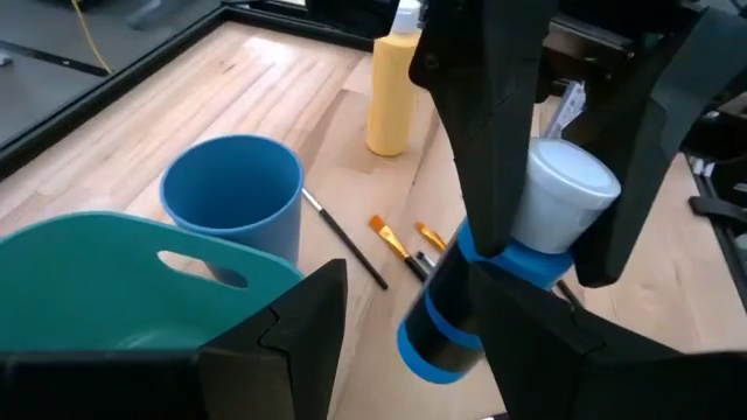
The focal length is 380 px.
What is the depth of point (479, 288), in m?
0.098
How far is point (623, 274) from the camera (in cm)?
36.4
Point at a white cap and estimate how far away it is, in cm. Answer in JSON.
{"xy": [409, 27], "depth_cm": 34.3}
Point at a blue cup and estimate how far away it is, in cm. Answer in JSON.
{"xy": [231, 184], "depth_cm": 27.5}
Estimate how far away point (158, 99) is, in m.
0.477
